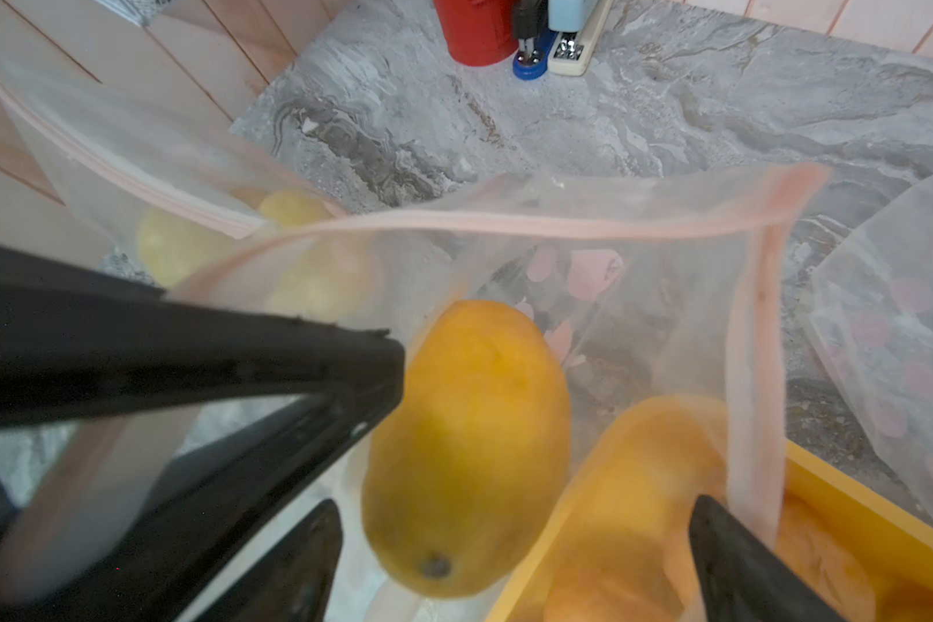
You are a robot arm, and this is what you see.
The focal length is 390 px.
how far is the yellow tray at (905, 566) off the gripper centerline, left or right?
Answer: 18.7 cm to the right
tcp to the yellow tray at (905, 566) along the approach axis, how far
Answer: 5.3 cm
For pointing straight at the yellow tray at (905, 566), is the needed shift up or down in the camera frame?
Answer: down
